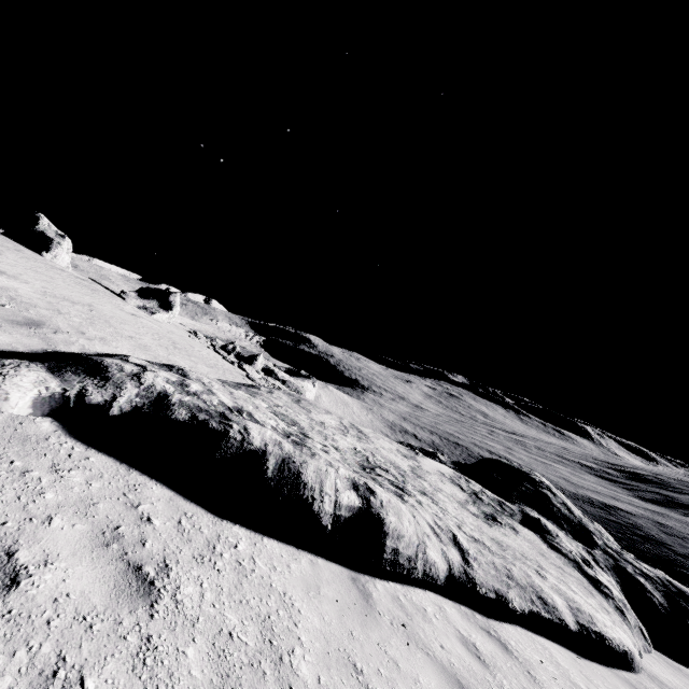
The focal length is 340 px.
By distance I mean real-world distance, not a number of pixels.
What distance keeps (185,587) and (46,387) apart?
3.32m

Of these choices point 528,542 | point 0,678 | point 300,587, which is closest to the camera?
point 0,678

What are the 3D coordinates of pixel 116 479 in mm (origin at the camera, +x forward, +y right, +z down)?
(4227, -2793, 1658)

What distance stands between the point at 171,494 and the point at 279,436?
2.41 m

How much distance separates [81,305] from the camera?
11.7 m

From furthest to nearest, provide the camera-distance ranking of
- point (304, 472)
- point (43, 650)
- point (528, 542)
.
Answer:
point (528, 542), point (304, 472), point (43, 650)

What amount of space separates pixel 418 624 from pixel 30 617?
4651 millimetres

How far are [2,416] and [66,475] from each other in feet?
3.99

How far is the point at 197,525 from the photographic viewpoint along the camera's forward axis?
168 inches

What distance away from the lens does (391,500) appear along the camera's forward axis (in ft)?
21.5

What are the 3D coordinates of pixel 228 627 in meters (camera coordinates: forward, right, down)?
(3.20, -1.07, 2.62)

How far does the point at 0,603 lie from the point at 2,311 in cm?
708

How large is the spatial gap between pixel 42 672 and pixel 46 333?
728cm

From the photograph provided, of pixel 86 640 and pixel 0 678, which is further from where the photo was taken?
pixel 86 640

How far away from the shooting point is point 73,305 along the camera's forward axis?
11.1 m

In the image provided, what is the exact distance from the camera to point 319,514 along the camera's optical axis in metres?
5.41

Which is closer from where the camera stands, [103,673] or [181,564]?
[103,673]

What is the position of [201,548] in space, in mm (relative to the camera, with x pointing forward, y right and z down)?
(3947, -1634, 2338)

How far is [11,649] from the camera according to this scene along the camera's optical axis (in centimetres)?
218

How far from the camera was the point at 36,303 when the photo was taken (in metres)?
8.97

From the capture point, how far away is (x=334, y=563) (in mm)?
5254

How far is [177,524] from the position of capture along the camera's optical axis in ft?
13.4

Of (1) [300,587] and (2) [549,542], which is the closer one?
(1) [300,587]
